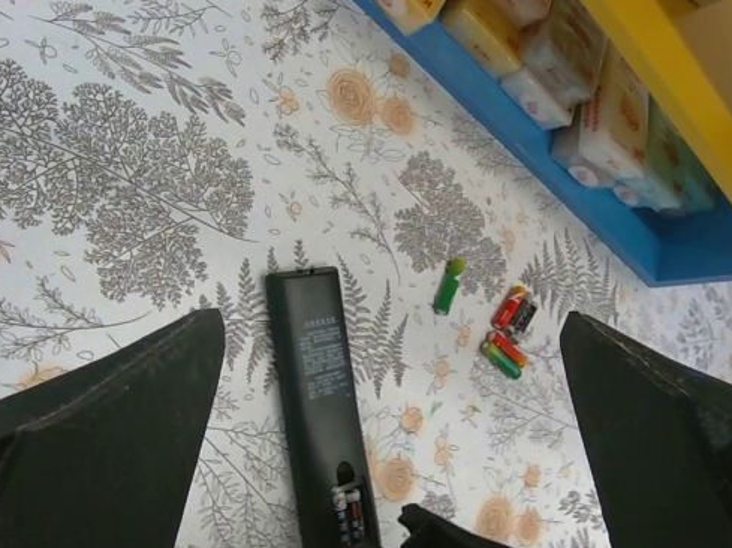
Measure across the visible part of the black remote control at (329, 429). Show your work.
Actual size ≈ 4.4 cm
Edges: (286, 436), (360, 425)
Apparent size = √((360 − 286)² + (436 − 425)²) = 75 px
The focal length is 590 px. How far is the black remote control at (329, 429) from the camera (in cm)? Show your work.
Distance = focal length × actual size / apparent size = 590 × 4.4 / 75 = 34.6 cm
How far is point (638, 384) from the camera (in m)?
0.103
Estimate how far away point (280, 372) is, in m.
0.329
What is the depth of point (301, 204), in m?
0.359
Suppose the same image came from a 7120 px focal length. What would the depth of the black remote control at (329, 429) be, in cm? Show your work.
Distance = focal length × actual size / apparent size = 7120 × 4.4 / 75 = 417.7 cm
